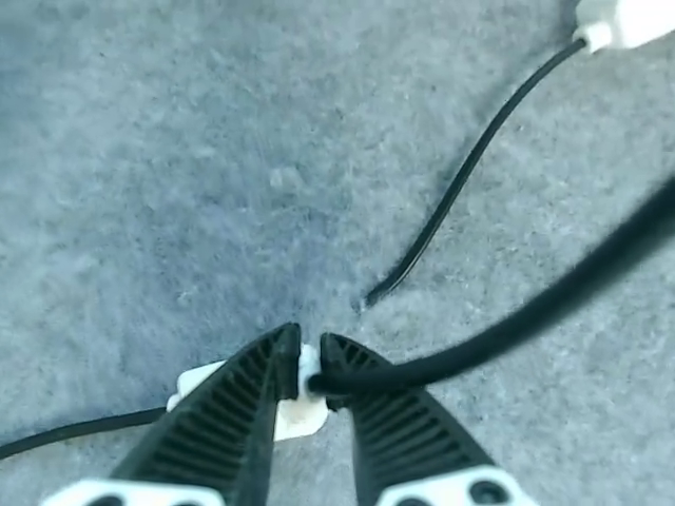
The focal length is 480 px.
- distance camera to the white connector @ [301, 416]: 130 millimetres.
- range delta pixel [189, 49] minus pixel [518, 363]: 37 millimetres.
- 3D dist pixel [518, 363] to the white connector @ [301, 416]: 97 millimetres.
- distance between pixel [198, 23] and pixel [343, 240]: 124 millimetres.
- camera range to pixel [458, 323]: 190 millimetres.
